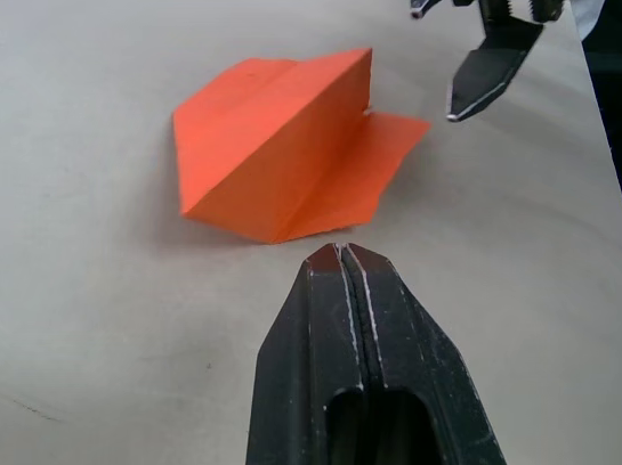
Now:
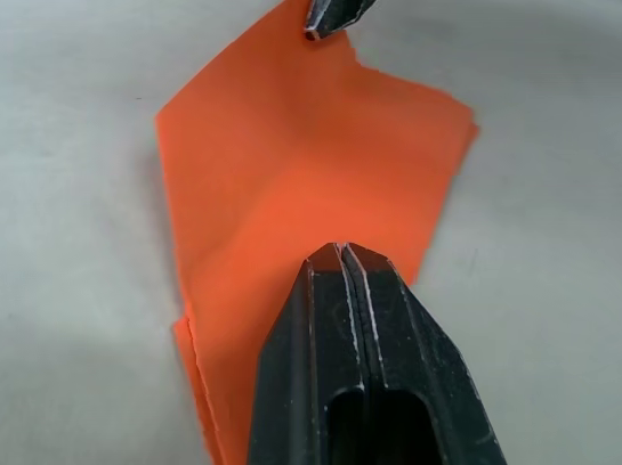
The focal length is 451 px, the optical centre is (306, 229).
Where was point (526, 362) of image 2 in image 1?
[462, 330]
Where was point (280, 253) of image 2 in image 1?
hidden
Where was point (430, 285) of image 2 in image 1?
[419, 283]
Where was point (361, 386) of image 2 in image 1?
on the gripper
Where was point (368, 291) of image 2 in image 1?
on the gripper
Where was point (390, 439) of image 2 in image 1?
on the gripper
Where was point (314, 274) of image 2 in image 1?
on the gripper
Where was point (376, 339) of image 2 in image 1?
on the gripper
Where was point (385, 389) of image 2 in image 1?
on the gripper
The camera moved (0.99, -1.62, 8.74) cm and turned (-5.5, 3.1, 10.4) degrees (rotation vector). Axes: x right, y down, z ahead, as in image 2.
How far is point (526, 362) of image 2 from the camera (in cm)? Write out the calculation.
In image 1: (462, 330)
Lens distortion: small
Corrected for the turn = (462, 330) rotated by (5.5, -3.1, -10.4) degrees = (445, 258)
Parallax in y = 258 - 362 = -104 px
Pixels from centre = 258 - 229 = 29 px
Depth = (focal length × move down - pixels from centre × move ahead) / parallax = (451 × (-1.62) - 29 × 8.74) / (-104) = (-730.62 - 253.46) / (-104) = -984.08 / (-104) = 9.5 cm
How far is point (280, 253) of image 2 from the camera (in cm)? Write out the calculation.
In image 1: hidden, so can't triangulate
Depth ≈ 9.9 cm
